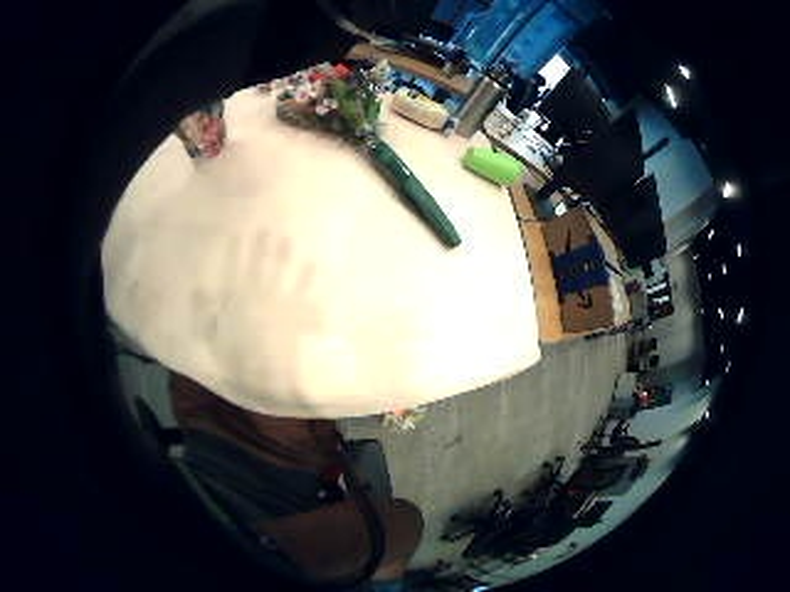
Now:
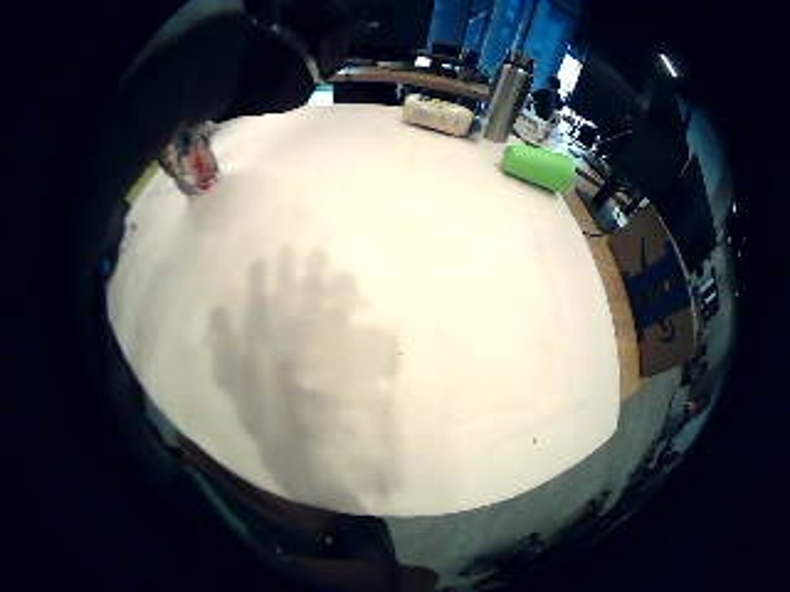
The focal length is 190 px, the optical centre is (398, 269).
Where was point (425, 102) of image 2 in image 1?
[413, 98]
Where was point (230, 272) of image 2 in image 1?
[286, 226]
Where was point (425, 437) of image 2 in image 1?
[419, 319]
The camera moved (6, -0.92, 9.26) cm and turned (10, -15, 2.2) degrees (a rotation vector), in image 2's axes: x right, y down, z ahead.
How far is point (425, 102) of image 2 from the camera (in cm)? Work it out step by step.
In image 1: (413, 98)
Lens distortion: too large to triangulate
Estimated depth: about 27.3 cm
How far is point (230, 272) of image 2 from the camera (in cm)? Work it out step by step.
In image 1: (286, 226)
Lens distortion: too large to triangulate
Estimated depth: about 11.4 cm
